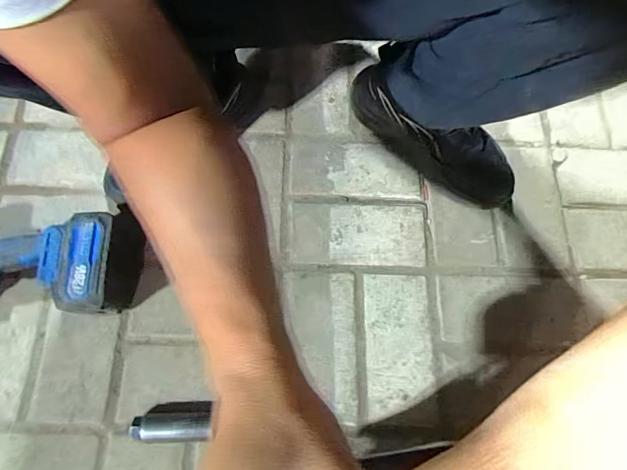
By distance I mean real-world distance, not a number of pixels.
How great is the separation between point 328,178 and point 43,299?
401 mm

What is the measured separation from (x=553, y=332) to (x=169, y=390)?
0.485 metres

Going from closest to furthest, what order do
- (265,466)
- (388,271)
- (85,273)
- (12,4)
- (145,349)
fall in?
(265,466)
(12,4)
(85,273)
(145,349)
(388,271)

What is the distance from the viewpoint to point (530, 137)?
2.114ft

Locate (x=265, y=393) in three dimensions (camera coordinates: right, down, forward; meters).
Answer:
(-0.021, 0.071, 0.186)

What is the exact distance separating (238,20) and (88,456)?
1.669 feet

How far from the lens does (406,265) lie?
567 millimetres

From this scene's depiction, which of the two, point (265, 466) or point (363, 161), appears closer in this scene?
point (265, 466)

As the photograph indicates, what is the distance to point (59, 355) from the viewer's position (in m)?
0.493

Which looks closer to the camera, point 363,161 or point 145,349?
point 145,349

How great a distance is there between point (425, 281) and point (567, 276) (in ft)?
0.634

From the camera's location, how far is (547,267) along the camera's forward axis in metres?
0.579

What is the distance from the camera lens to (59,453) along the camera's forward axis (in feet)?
1.470

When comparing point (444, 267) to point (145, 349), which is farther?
point (444, 267)

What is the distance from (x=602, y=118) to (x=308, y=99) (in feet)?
1.500

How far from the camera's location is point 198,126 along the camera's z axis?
28.3cm

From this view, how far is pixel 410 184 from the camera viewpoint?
1.980 feet

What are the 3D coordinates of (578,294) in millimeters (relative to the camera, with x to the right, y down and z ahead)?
(350, 78, 568)

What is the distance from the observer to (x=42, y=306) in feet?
1.640

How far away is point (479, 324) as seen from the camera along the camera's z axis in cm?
54.8

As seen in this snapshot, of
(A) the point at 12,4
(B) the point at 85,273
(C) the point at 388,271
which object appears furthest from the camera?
(C) the point at 388,271

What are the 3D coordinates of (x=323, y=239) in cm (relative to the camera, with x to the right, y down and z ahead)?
(1.4, 0.5, 56.6)

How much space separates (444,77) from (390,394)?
371 mm
